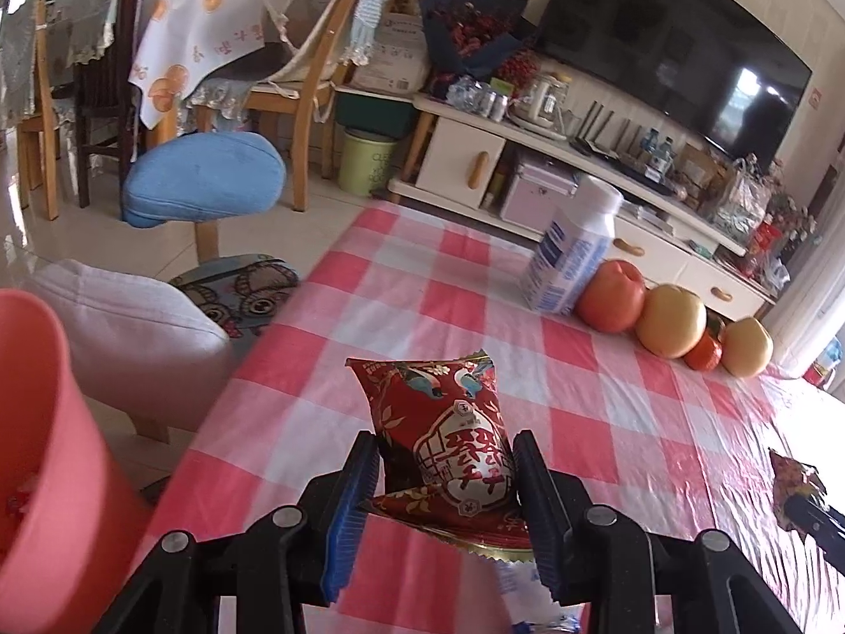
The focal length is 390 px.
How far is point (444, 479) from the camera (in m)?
0.095
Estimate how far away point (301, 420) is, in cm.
21.2
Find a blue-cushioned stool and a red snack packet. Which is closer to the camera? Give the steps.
Blue-cushioned stool: pixel (201, 178), depth ≈ 44.0 cm
Red snack packet: pixel (448, 463), depth ≈ 9.7 cm
Comparison: 9.7 < 44.0
Closer to the camera: red snack packet
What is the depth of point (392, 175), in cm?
142.0
